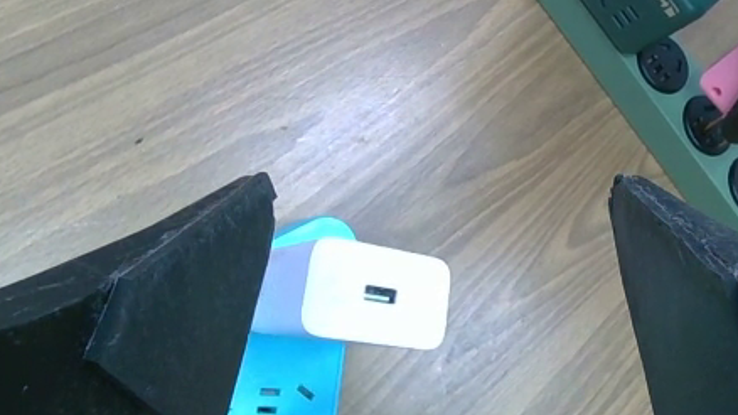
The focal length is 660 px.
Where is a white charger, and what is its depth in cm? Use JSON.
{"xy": [337, 289], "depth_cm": 20.9}
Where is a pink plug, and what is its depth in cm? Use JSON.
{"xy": [727, 78], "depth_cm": 34.6}
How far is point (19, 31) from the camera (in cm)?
27.3
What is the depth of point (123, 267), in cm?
9.2
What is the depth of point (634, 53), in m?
0.359
